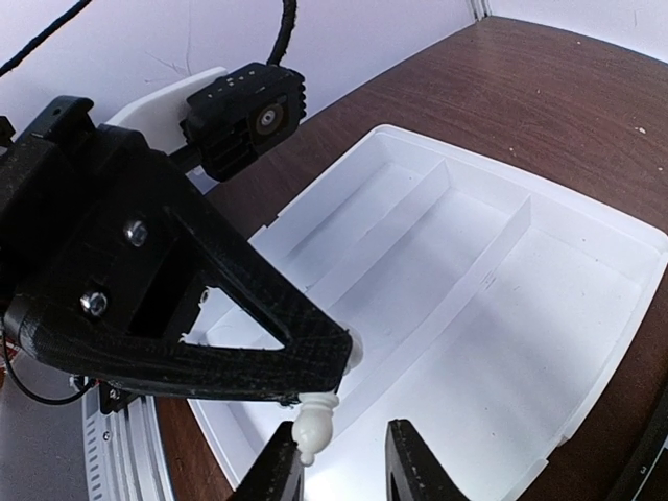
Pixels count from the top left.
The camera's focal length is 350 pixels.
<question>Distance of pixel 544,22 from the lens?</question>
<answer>43.7 centimeters.</answer>
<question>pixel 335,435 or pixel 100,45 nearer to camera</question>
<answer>Pixel 335,435.</answer>
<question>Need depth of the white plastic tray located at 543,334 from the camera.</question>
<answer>18.9 centimeters.</answer>
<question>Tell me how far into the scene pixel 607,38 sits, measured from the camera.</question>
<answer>35.1 centimeters.</answer>
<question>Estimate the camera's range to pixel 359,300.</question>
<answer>26.2 centimeters.</answer>
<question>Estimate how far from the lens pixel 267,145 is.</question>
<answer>15.0 centimeters.</answer>
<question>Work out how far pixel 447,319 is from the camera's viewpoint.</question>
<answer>21.3 centimeters.</answer>
